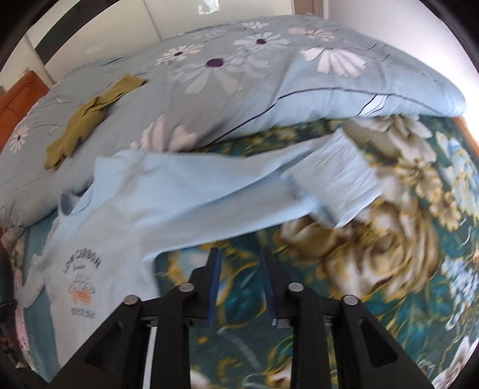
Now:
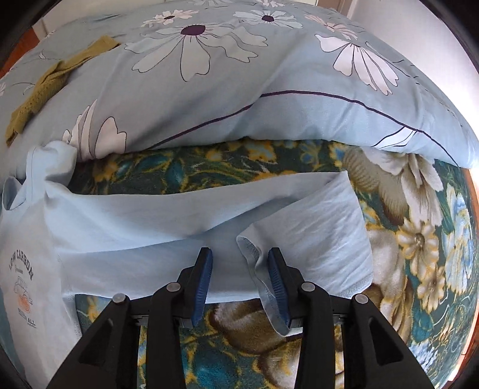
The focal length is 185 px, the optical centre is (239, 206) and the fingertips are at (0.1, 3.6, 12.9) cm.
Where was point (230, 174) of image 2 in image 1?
[270, 149]
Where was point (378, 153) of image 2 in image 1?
[365, 120]
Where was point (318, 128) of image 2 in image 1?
[317, 111]
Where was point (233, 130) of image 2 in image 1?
[266, 123]
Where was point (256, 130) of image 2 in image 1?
[280, 120]
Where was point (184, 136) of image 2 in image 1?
[237, 130]
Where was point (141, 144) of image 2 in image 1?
[208, 139]
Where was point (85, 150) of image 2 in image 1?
[157, 151]
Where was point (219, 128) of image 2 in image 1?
[257, 123]
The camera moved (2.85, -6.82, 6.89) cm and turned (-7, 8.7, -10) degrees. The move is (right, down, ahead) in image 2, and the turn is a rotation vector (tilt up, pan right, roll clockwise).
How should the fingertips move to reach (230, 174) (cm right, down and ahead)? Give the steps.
In image 1: (270, 149)
Lens distortion: too large to triangulate
Estimated depth ~ 14.8 cm
Right of the camera = (x - centre x) * depth / focal length = (230 - 239) * 14.8 / 185 = -0.7 cm
Down from the camera = (y - centre y) * depth / focal length = (174 - 206) * 14.8 / 185 = -2.6 cm
Offset = (right, down, depth) - fingertips = (-0.7, -2.6, 14.8) - (0.1, 3.6, 12.9) = (-0.8, -6.2, 1.9) cm
Between the fingers? no
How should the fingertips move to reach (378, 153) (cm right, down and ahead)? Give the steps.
In image 1: (365, 120)
Lens distortion: too large to triangulate
Estimated depth ~ 16.2 cm
Right of the camera ~ 16.1 cm
Down from the camera ~ -6.2 cm
Offset = (right, down, depth) - fingertips = (16.1, -6.2, 16.2) - (0.1, 3.6, 12.9) = (16.0, -9.8, 3.3) cm
Between the fingers? no
